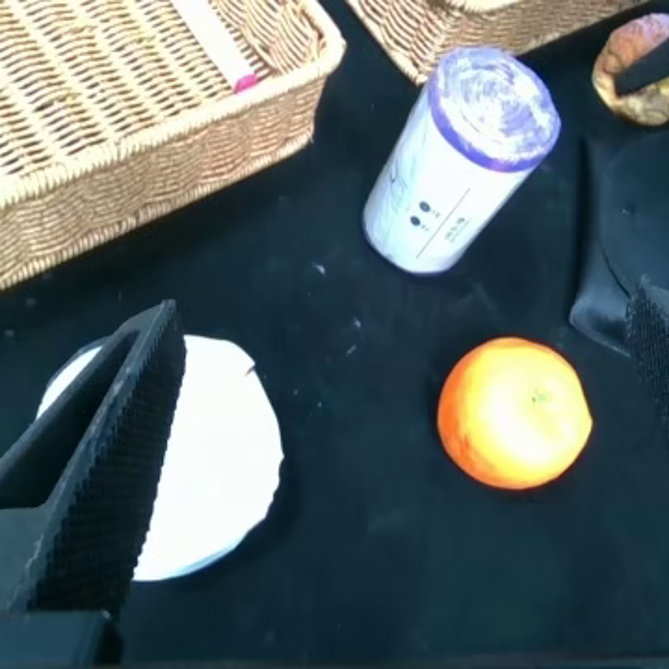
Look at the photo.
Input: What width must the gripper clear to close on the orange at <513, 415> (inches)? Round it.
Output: Roughly 3 in.
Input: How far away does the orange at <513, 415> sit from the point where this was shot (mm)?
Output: 281 mm from the camera.
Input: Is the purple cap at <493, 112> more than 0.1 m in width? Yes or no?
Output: No.
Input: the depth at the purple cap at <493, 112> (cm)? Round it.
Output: The depth is 26 cm.
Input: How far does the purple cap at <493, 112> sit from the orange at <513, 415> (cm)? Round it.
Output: Roughly 14 cm in a straight line.
